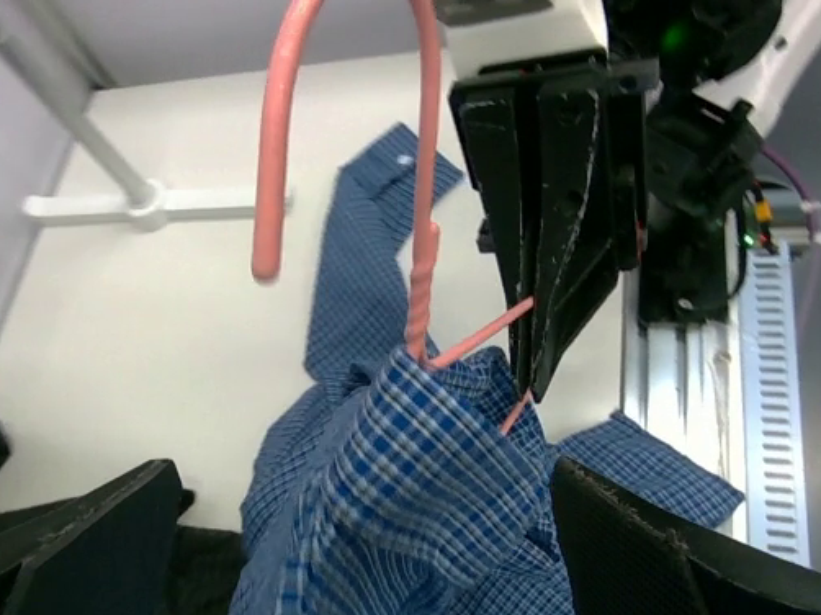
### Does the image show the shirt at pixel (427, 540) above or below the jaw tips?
In the image, the shirt at pixel (427, 540) is below the jaw tips.

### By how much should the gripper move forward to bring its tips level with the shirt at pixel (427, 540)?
I'd say 10 mm.

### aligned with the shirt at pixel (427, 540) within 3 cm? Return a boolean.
false

